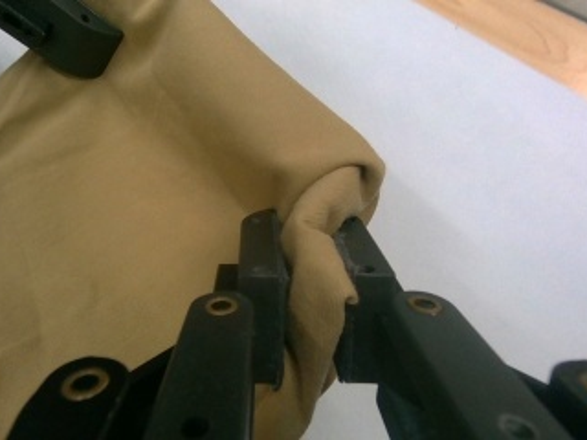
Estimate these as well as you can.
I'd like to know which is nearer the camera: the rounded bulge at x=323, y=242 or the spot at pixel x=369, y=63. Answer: That's the rounded bulge at x=323, y=242.
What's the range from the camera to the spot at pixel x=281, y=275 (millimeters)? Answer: The depth is 77 mm.
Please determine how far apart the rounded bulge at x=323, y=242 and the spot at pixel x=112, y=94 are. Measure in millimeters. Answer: Somewhere around 116 mm.
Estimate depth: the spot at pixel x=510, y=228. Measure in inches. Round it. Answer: Its depth is about 7 in.
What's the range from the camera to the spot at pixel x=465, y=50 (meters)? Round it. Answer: Approximately 0.25 m.
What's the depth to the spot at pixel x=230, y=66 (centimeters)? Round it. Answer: Estimated at 11 cm.
